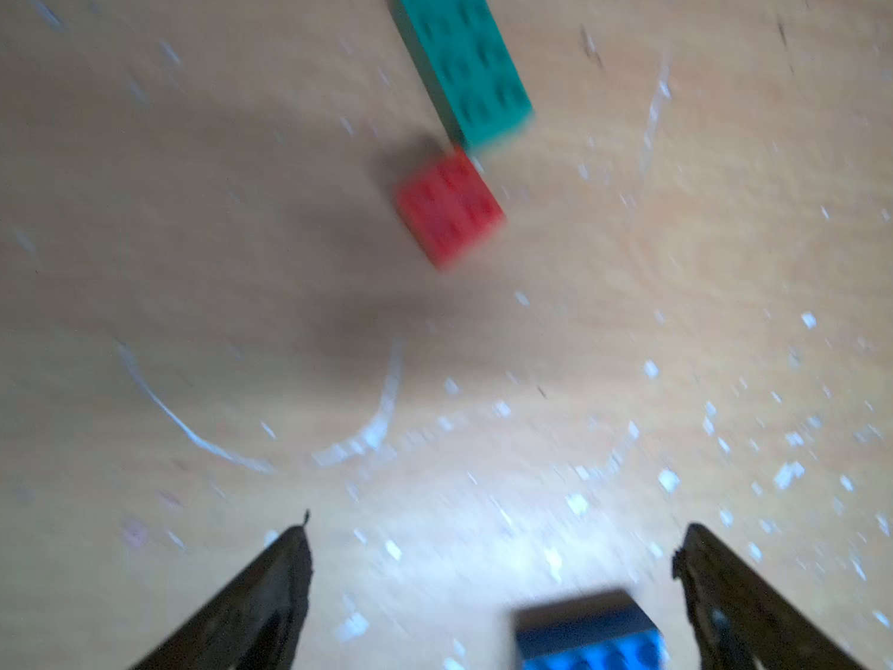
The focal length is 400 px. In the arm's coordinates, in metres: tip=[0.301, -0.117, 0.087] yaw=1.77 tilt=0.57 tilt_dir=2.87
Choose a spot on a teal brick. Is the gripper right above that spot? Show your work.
Teal brick: pixel (451, 34)
Spot straight below the gripper: (430, 448)
Offset right in the picture ~ 0.004 m
Offset up in the picture ~ 0.157 m
Picture right, in the arm's axes = (cos(yaw), sin(yaw)) = (cos(1.77), sin(1.77)) = (-0.198, 0.980)
Picture up, in the arm's axes = (-sin(yaw), cos(yaw)) = (-0.980, -0.198)
Move = offset right * picture right + offset up * picture up = 0.004 * (-0.198, 0.980) + 0.157 * (-0.980, -0.198) = (-0.155, -0.027) m
Goal = tip + move = (0.301, -0.117) + (-0.155, -0.027) = (0.146, -0.144) m
Distance to move = sqrt((-0.155)**2 + (-0.027)**2) = 0.157 m
Lined up (within 0.02 m)? 0.157 >= 0.02, so no
